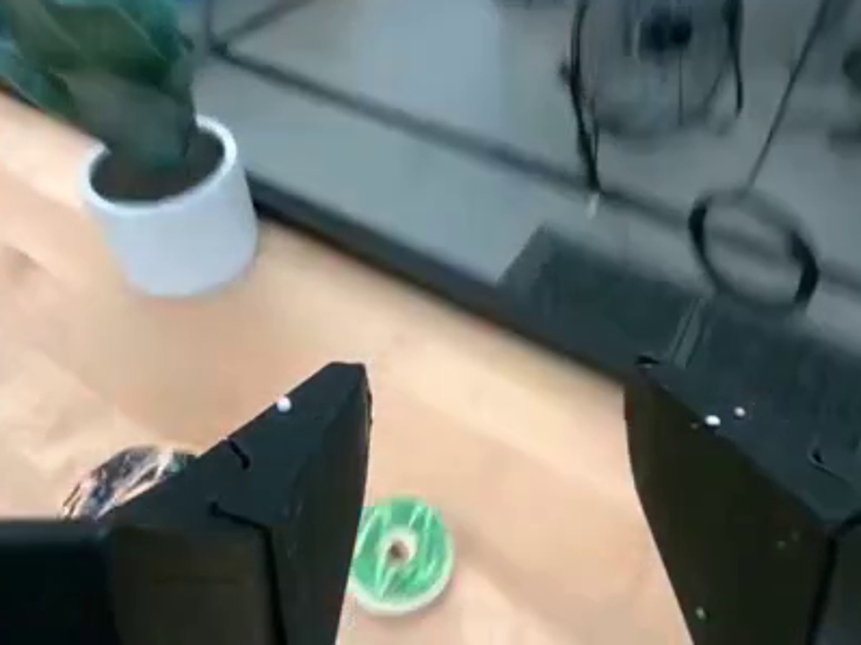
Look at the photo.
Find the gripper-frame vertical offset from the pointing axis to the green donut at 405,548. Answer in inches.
Move the gripper 7.0in down.

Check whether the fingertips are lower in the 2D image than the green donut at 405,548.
No.

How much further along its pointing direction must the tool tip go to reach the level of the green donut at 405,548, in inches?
The green donut at 405,548 is 6.2in ahead.

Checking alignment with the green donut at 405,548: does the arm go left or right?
Confirmed: left.

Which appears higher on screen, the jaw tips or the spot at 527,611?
The jaw tips are higher in the 2D image.

